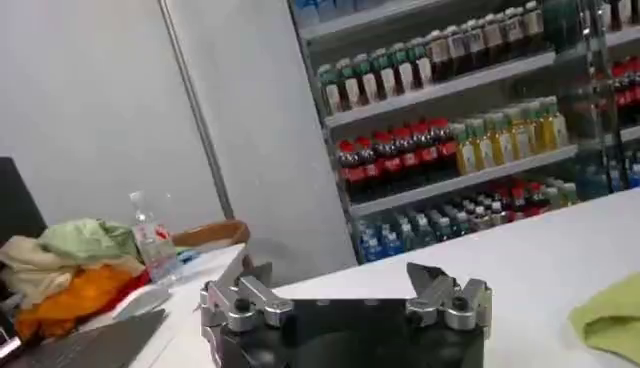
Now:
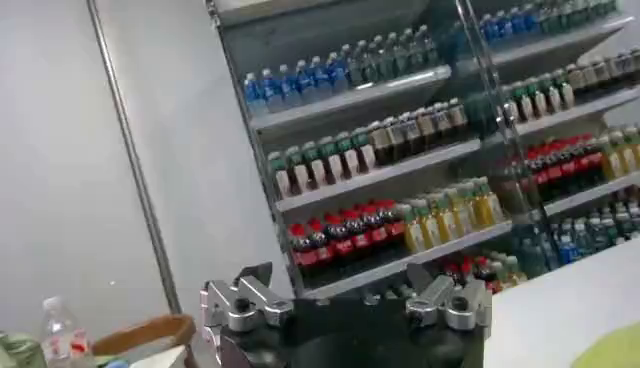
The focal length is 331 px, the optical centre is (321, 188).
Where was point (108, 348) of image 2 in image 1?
[181, 242]
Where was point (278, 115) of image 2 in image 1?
[331, 23]
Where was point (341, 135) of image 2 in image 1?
[395, 47]
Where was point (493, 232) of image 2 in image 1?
[553, 157]
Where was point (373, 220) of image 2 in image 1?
[423, 139]
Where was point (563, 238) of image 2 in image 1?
[635, 167]
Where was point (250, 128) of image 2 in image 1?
[301, 38]
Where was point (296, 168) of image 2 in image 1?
[347, 82]
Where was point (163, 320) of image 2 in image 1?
[219, 226]
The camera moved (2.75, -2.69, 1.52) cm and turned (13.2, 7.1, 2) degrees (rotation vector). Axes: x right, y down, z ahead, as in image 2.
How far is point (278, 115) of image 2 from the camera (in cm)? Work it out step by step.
Match in image 1: (331, 23)
Lens distortion: small
Corrected for the turn = (331, 23) rotated by (-13.2, -7.1, -2) degrees = (287, 110)
Shift in x = 287 - 278 = 9 px, too small to triangulate
Estimated depth: about 129.5 cm
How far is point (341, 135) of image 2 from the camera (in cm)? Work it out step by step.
Match in image 1: (395, 47)
Lens distortion: small
Corrected for the turn = (395, 47) rotated by (-13.2, -7.1, -2) degrees = (346, 131)
Shift in x = 346 - 341 = 5 px, too small to triangulate
Estimated depth: about 135.4 cm
